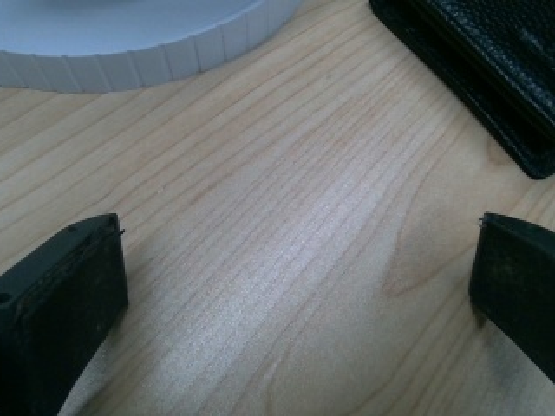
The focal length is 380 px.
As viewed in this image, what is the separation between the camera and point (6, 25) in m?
0.120

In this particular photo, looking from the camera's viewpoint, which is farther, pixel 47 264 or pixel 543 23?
pixel 543 23

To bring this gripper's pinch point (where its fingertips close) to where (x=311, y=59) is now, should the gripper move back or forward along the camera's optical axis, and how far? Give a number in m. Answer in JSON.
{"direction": "forward", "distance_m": 0.022}

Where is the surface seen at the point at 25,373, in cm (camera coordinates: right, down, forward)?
(-3.8, 2.5, 5.4)

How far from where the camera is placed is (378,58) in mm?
138

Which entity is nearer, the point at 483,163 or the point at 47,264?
the point at 47,264

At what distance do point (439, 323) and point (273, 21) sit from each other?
114 mm

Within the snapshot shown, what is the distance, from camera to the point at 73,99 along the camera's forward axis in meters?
0.123

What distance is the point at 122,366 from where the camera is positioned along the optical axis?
0.287 ft

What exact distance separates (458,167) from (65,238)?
0.109 m

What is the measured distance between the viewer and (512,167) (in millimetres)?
118

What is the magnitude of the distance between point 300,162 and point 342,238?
0.089 feet

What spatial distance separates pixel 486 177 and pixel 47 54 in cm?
14.1

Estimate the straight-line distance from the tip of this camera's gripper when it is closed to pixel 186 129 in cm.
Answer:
4.7

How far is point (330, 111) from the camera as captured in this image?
0.412 feet

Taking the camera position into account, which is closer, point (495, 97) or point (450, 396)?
point (450, 396)

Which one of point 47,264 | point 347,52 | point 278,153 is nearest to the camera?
point 47,264

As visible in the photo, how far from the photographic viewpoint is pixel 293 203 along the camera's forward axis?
10.9cm

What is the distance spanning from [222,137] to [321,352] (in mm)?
69

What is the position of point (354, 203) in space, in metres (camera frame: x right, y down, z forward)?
(0.022, -0.001, 0.110)

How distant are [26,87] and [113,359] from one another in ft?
0.320

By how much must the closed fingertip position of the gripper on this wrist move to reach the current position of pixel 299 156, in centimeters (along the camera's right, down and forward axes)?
(0.3, -2.3, 0.3)

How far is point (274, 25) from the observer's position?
14.0 cm

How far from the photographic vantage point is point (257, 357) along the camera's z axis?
9.0 cm

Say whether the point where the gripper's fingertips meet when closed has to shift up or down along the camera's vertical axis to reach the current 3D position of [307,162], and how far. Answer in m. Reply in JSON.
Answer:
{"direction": "up", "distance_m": 0.022}

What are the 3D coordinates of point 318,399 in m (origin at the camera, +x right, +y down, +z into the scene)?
(0.009, 0.044, 0.087)

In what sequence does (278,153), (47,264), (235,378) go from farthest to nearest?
(278,153)
(235,378)
(47,264)
